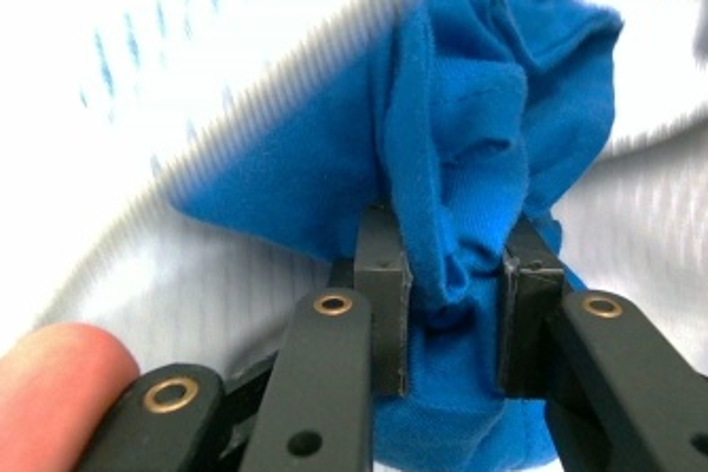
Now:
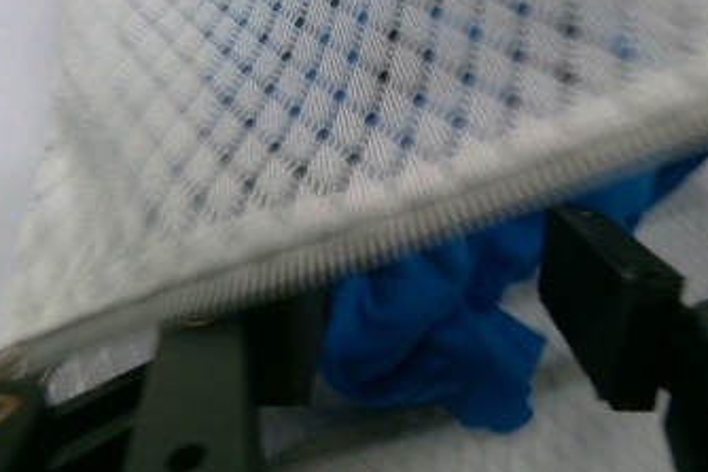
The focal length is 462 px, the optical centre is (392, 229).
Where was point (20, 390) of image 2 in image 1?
on the gripper
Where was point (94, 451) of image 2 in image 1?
on the gripper
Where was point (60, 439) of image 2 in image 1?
on the gripper
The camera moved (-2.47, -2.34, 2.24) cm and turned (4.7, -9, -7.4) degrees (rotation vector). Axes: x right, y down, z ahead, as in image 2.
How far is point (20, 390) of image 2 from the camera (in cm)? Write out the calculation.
In image 1: it moves with the camera, so can't triangulate
Depth by eye ≈ 5.8 cm
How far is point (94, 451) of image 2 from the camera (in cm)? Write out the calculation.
In image 1: it moves with the camera, so can't triangulate
Depth by eye ≈ 5.8 cm
